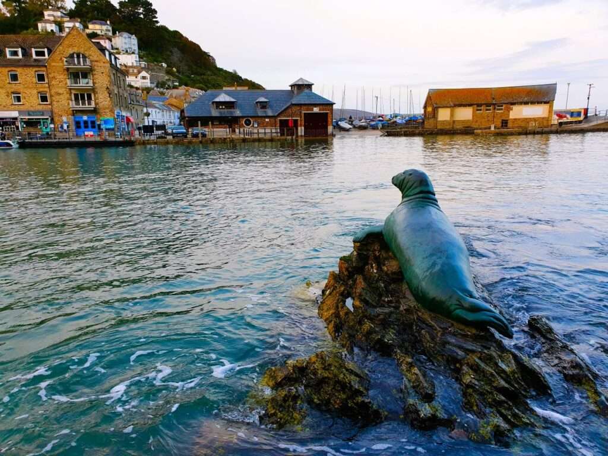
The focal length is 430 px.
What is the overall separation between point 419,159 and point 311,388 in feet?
104

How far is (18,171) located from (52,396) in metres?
28.4

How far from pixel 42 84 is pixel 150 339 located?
62.8 metres

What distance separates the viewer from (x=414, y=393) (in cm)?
430

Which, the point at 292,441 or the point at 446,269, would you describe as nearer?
the point at 292,441

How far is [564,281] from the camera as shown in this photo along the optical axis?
8.14 m

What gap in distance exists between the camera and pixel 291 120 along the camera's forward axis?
6512cm

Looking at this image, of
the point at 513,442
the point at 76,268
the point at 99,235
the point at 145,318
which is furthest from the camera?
the point at 99,235

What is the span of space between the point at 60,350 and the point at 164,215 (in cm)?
886

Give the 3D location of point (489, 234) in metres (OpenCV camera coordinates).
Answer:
(5.02, 0.18, 11.66)

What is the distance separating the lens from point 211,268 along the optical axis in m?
9.61

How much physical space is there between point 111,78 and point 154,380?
6304 cm

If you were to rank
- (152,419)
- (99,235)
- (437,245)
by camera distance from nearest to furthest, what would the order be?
(152,419) < (437,245) < (99,235)

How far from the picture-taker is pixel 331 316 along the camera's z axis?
21.6 feet

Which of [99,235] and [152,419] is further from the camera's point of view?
[99,235]

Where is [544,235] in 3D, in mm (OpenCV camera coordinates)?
(6393, 198, 11484)

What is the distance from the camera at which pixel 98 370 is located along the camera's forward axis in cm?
573

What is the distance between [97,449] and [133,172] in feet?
84.0

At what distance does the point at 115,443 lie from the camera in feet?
14.2

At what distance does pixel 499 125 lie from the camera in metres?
72.8

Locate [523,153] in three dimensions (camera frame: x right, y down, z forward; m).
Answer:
(18.58, -6.29, 36.44)

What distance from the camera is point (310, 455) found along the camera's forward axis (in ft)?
12.8

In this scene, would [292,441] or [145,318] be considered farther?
[145,318]
